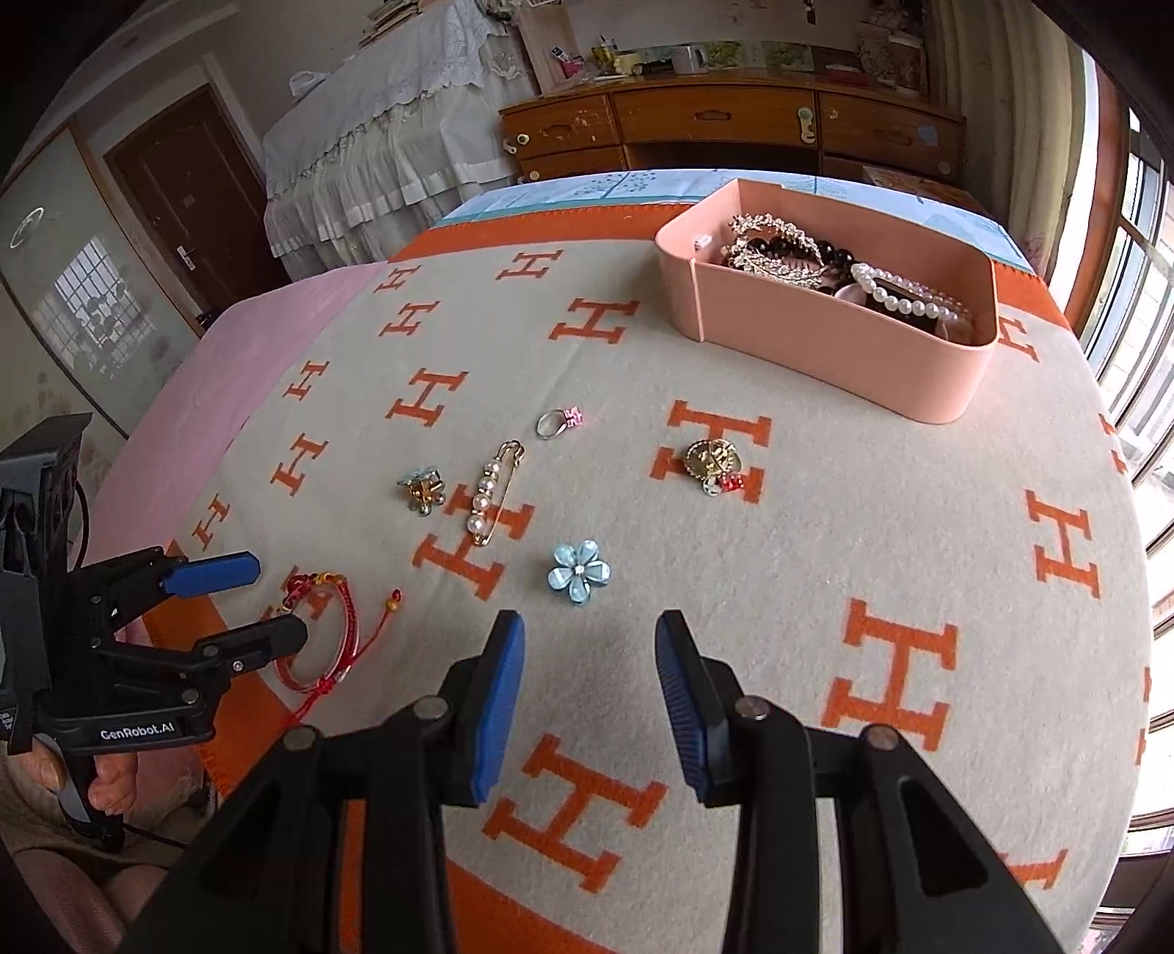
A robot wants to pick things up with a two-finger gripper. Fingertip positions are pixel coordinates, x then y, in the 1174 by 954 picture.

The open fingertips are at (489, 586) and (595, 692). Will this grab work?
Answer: No

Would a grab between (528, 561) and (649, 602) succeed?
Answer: Yes

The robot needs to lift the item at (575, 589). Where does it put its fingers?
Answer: [[536, 612], [632, 548]]

